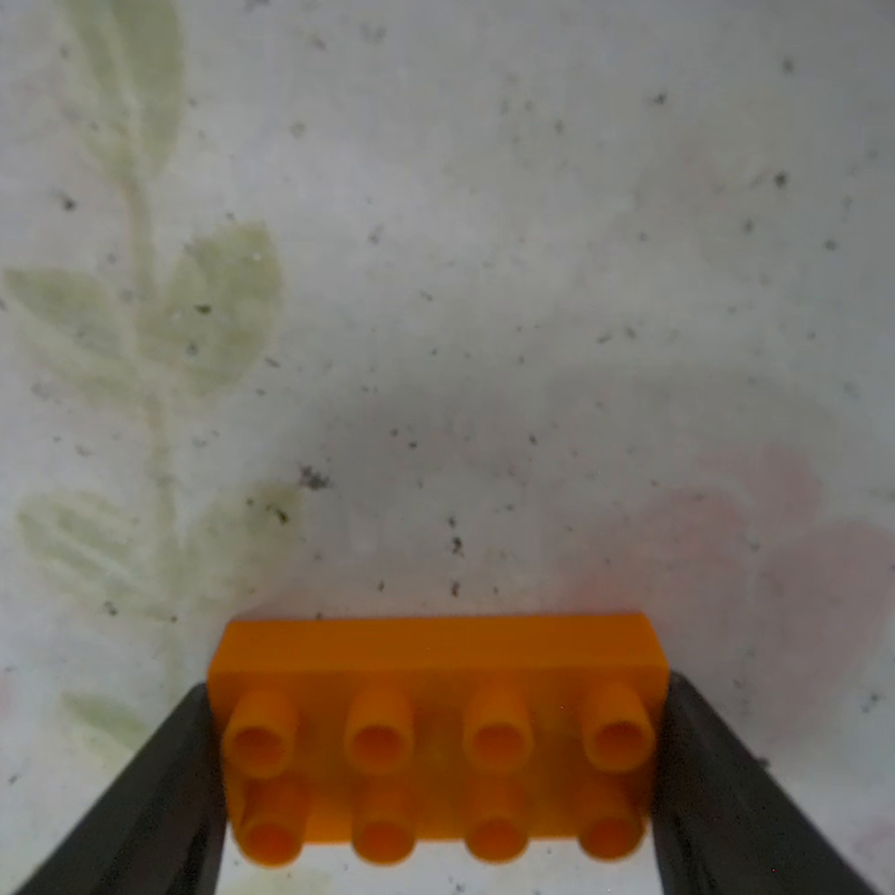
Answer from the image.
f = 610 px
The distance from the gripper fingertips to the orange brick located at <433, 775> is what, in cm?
~0.8 cm
